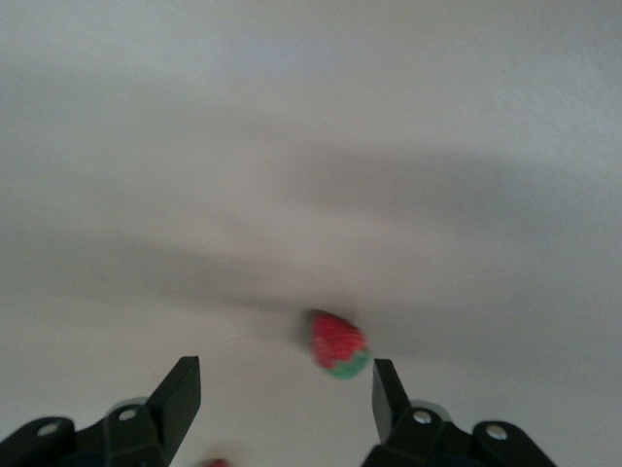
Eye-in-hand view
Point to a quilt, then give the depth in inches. The camera can't see the quilt from here.
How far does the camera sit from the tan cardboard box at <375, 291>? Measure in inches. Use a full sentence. There isn't a tan cardboard box in this view.
Of the spot at pixel <211, 308> and the spot at pixel <298, 42>, which lies nearer to the camera? Use a full sentence. In the comparison between the spot at pixel <211, 308> and the spot at pixel <298, 42>, the closer to the camera is the spot at pixel <298, 42>.
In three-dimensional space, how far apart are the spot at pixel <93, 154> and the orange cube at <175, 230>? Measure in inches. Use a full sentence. The camera can't see the orange cube from here.
